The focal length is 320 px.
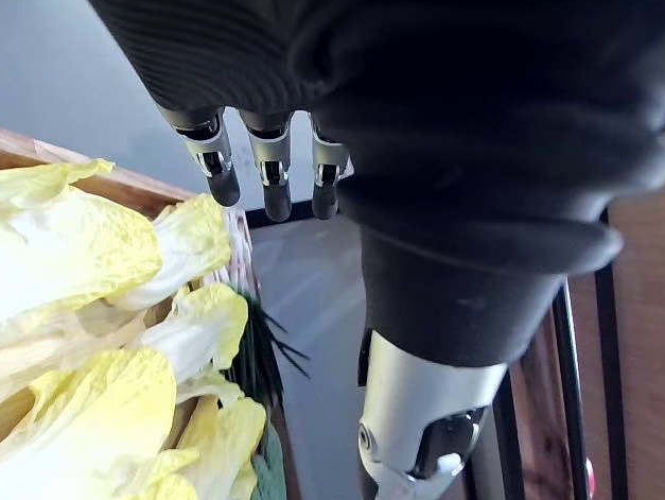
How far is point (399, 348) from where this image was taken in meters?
0.067

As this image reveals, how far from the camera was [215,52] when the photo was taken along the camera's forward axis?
7.0 cm

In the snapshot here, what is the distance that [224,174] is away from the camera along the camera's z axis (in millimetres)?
165

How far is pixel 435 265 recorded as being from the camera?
2.22 inches

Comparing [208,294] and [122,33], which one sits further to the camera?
[208,294]

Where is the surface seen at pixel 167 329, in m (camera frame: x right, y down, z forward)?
(-0.146, 0.070, 0.285)

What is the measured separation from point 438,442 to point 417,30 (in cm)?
7.4

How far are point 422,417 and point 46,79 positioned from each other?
87.4 cm

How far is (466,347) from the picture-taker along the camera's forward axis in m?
0.060

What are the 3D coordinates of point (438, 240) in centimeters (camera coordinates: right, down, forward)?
(1.7, -0.1, 5.2)

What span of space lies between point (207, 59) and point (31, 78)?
826 millimetres

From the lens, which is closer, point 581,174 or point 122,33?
point 581,174

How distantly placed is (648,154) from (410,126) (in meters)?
0.034

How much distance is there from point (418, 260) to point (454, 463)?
1.78 inches

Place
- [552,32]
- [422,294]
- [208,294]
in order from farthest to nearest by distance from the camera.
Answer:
[208,294] > [422,294] > [552,32]

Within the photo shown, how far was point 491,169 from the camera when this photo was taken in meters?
0.049

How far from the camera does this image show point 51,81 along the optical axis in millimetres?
630

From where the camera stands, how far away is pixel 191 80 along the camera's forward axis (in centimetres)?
8.3

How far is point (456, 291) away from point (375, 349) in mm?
26

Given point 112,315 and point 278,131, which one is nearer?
point 278,131

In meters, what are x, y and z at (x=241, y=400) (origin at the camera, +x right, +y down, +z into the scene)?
(-0.102, 0.168, 0.356)

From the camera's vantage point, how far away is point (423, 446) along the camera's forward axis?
68mm

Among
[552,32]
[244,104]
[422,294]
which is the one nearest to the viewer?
[552,32]
